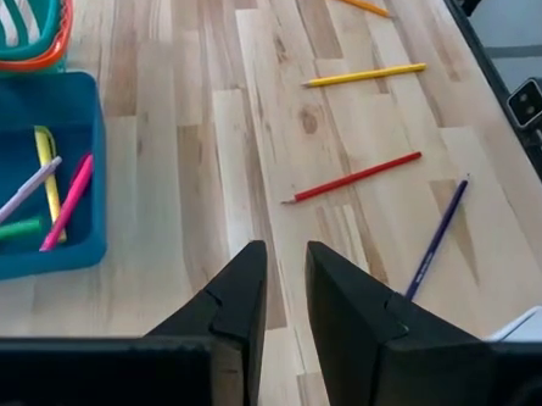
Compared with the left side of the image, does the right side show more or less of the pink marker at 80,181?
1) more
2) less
2)

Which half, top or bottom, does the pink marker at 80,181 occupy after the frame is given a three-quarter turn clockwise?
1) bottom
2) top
1)

